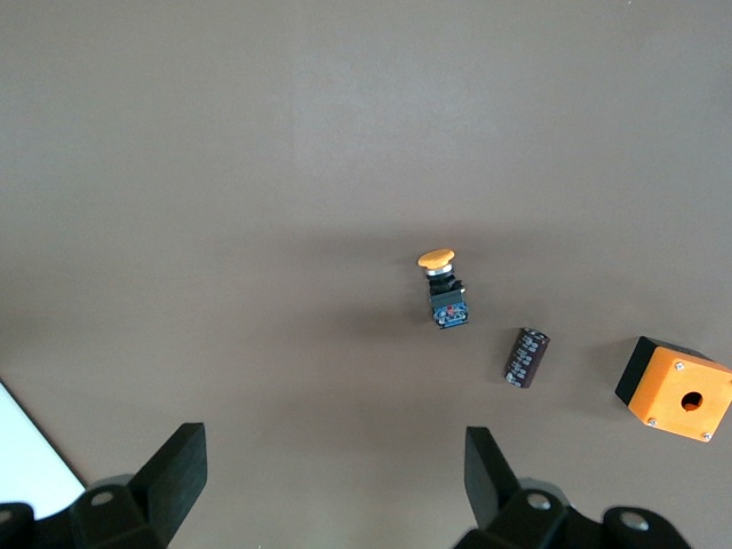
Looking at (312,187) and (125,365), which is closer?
(312,187)

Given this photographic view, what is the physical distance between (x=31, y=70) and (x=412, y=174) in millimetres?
416

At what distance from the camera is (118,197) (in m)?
0.490

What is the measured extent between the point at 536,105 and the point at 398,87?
14.0 cm

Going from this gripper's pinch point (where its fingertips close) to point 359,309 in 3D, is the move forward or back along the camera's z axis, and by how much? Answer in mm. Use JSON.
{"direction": "forward", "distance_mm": 342}

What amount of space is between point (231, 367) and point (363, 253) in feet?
0.700

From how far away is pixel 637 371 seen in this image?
0.483m

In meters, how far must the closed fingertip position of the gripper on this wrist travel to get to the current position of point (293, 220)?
0.351

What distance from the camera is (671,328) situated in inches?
19.31

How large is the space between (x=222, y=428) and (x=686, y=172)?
1.969ft

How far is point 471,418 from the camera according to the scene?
0.532 meters

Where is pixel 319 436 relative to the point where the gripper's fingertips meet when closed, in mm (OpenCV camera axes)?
(-50, 139, 385)

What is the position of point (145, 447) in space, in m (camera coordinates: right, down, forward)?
(-0.289, 0.222, 0.568)

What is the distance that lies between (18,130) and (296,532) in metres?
0.587

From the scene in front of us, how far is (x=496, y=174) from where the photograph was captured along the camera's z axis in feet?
1.513

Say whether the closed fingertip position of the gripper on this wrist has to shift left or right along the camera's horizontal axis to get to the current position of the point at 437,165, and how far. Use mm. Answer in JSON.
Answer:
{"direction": "right", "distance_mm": 82}

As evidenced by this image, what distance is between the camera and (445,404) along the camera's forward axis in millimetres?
529

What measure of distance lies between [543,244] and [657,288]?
13.6cm

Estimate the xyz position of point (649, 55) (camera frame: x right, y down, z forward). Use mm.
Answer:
(272, -214, 425)

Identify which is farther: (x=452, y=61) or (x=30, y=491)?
(x=30, y=491)

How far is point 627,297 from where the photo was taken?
0.485m

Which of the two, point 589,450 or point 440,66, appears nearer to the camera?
point 440,66

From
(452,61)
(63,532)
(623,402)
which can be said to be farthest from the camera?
(623,402)

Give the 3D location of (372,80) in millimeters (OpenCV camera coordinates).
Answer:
(3, -198, 446)

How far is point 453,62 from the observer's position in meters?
0.437

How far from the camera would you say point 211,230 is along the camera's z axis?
1.619ft

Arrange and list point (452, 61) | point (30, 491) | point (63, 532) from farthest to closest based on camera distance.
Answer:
point (30, 491) > point (452, 61) > point (63, 532)
